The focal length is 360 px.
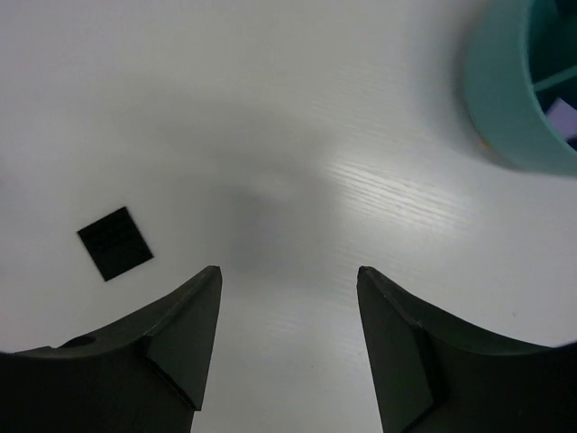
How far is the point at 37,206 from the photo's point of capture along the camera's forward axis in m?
0.29

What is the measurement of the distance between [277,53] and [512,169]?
7.87 inches

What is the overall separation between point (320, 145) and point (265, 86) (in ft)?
0.20

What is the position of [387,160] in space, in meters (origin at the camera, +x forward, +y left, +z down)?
(0.272, -0.071, -0.047)

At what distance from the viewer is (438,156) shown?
27.1 centimetres

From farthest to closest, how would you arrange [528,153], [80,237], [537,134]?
[80,237]
[528,153]
[537,134]

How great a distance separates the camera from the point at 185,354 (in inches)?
3.88

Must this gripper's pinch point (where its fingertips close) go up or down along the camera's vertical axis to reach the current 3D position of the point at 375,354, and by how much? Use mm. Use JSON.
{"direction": "down", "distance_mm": 24}

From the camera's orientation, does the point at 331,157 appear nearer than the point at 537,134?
No

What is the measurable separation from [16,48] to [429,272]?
14.43 inches

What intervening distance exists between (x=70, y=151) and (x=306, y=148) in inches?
7.38

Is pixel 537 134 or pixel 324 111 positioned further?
pixel 324 111

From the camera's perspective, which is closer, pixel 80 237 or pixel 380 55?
pixel 380 55

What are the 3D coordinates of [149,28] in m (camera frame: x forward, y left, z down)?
(0.264, 0.110, -0.145)

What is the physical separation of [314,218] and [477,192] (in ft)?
0.42

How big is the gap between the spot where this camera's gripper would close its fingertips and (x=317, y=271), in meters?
0.14

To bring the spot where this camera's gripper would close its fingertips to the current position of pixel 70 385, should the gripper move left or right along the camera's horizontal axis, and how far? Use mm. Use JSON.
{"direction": "left", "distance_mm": 29}

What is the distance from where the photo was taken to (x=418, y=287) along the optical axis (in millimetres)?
286

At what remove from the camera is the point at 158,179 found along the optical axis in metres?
0.28

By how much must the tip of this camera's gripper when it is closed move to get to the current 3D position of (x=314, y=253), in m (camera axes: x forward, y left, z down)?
(0.136, -0.018, 0.004)

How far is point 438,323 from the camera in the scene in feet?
0.28

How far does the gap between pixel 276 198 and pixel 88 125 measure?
158 mm

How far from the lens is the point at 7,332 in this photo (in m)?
0.30

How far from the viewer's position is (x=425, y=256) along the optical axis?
28.2 cm

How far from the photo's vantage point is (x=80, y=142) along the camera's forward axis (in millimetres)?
279

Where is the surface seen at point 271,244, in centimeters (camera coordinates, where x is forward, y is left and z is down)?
(28.5, 1.9, 1.9)

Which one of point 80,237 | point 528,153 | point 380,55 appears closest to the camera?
point 528,153
